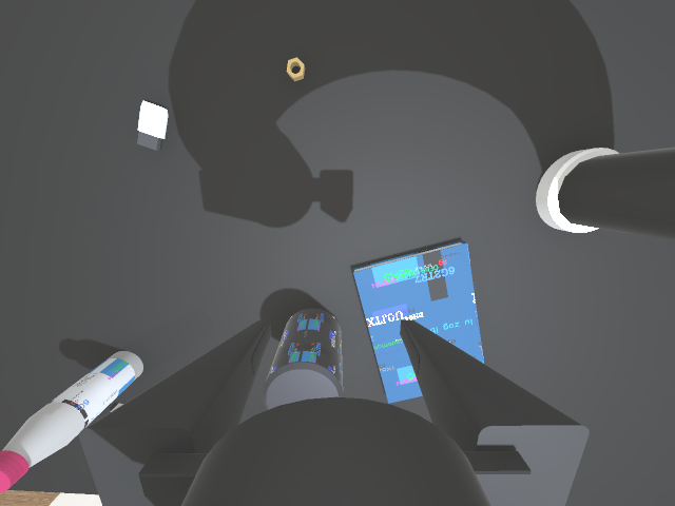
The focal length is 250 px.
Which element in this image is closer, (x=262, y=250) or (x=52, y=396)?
(x=262, y=250)

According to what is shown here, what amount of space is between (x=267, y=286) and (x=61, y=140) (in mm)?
271

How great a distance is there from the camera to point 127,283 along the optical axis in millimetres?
313

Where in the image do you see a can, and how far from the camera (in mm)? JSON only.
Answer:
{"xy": [306, 359], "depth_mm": 223}

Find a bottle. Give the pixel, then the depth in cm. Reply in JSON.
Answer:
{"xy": [66, 415], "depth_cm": 25.1}

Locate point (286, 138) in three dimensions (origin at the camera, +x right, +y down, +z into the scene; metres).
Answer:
(-0.056, -0.125, 0.271)

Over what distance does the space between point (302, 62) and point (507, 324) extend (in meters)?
0.39

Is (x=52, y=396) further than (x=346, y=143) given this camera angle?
Yes

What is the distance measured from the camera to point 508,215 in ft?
0.96

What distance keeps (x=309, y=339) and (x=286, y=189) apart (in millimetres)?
167

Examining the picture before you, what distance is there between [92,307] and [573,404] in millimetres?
680

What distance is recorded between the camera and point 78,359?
34.2 centimetres

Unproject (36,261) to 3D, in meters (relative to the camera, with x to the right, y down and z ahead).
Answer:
(-0.369, 0.011, 0.306)

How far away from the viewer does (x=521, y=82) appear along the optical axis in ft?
0.85

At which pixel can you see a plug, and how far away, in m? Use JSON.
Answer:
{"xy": [152, 125], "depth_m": 0.256}

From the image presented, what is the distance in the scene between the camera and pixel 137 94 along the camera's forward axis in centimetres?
26.0

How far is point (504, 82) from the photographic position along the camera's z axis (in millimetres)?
259

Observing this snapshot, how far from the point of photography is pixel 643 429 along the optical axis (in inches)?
14.87

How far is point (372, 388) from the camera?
356 mm

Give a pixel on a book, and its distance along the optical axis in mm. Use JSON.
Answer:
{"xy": [423, 298], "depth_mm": 305}

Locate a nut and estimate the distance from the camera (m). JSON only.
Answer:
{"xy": [295, 63], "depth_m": 0.250}

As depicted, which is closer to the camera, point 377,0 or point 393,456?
point 393,456
